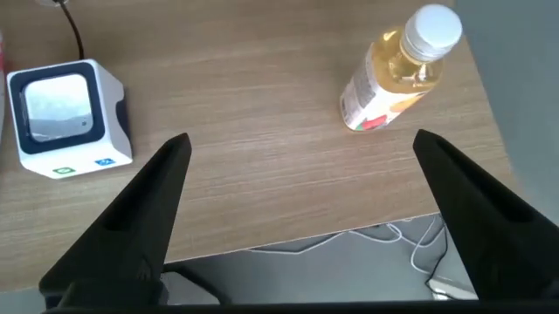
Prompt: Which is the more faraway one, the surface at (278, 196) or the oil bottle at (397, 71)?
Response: surface at (278, 196)

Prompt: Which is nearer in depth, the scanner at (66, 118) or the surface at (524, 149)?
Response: scanner at (66, 118)

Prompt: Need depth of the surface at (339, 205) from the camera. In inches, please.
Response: 14.0

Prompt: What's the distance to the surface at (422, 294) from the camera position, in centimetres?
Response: 101.5

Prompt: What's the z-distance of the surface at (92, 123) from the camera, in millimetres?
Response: 301

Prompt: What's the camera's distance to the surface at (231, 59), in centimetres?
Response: 39.6

